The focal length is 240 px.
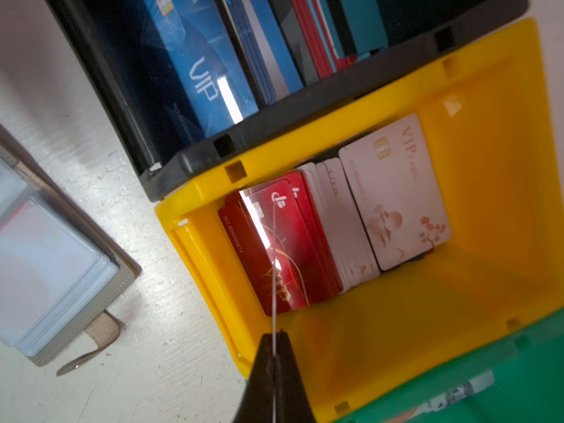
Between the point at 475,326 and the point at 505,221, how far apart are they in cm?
5.3

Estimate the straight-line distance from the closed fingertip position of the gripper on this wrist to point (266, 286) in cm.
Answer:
7.9

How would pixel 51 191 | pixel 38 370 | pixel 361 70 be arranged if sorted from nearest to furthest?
pixel 361 70 < pixel 51 191 < pixel 38 370

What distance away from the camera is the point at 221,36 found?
0.427ft

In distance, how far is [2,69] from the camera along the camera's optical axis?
145 millimetres

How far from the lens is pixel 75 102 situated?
152 mm

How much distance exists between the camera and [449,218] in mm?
165

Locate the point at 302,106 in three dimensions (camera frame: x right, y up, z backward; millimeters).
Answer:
(8, 37, -89)

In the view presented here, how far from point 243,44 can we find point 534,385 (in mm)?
269

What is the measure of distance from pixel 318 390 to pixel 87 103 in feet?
0.697

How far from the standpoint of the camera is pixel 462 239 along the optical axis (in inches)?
6.36

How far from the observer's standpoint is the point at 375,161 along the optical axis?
0.507 ft

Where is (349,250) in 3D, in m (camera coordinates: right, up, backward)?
(0.047, -0.025, -0.166)

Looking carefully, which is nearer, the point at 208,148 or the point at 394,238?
the point at 208,148

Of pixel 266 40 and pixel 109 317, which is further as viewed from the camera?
pixel 109 317

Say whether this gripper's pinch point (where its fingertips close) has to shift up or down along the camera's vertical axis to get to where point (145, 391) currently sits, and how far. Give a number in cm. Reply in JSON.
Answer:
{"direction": "down", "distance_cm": 8.9}

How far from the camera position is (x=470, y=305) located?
0.127m

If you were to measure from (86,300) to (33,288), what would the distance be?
33 mm

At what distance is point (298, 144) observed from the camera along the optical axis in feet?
0.298

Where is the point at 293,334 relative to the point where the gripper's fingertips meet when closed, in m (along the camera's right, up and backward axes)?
(0.010, -0.028, -0.066)

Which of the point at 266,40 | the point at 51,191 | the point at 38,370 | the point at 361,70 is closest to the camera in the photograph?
the point at 361,70

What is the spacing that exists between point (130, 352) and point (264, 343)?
6.44 inches

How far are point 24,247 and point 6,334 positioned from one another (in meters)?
0.066

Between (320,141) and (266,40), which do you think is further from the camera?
(266,40)

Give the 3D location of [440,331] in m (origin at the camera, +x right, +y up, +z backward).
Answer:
(0.080, -0.057, -0.121)

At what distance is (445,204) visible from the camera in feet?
0.538

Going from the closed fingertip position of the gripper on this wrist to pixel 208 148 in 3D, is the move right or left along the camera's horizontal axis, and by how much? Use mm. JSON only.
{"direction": "left", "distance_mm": 25}
